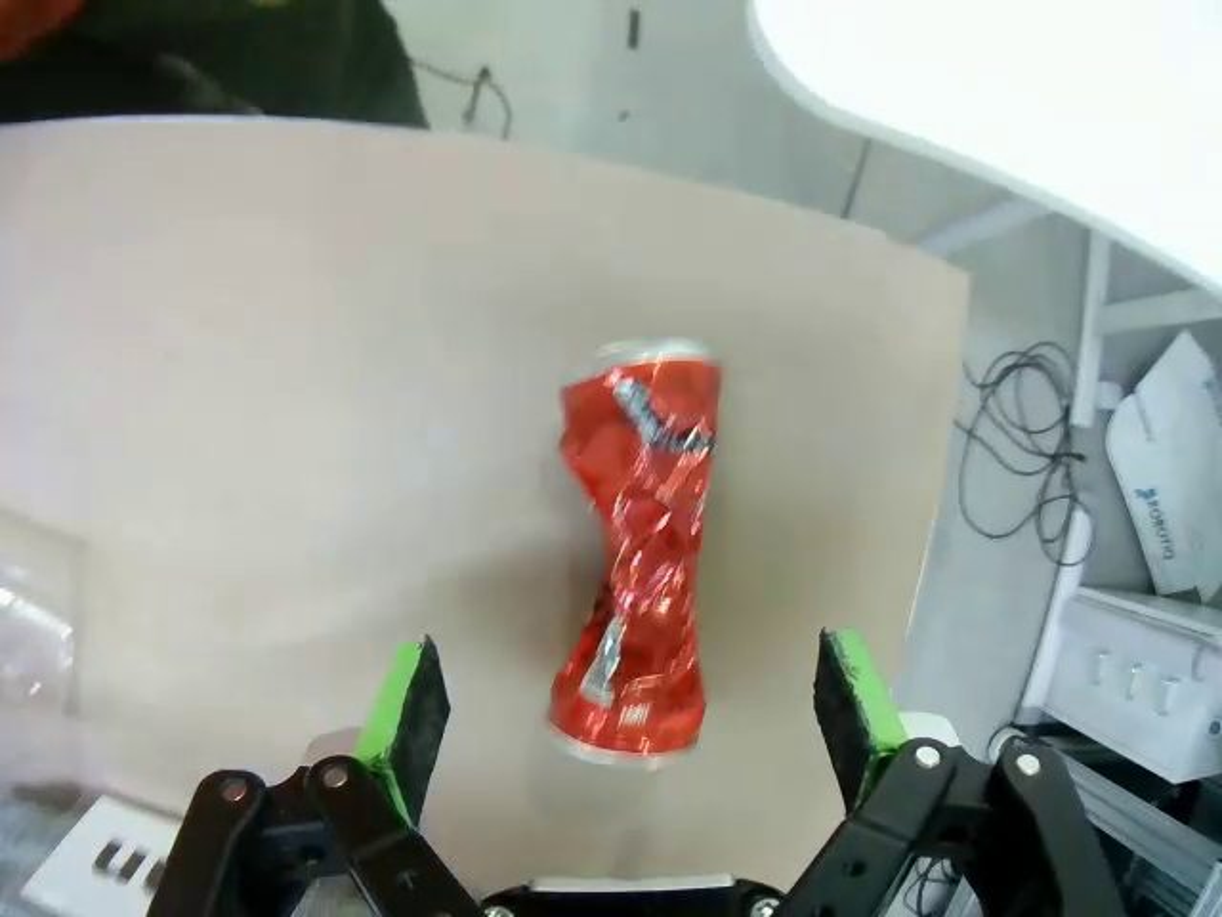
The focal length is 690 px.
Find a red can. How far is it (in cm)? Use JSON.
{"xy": [642, 554], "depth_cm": 20.0}
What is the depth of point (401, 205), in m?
0.23
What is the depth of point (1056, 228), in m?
1.18
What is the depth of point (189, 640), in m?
0.23
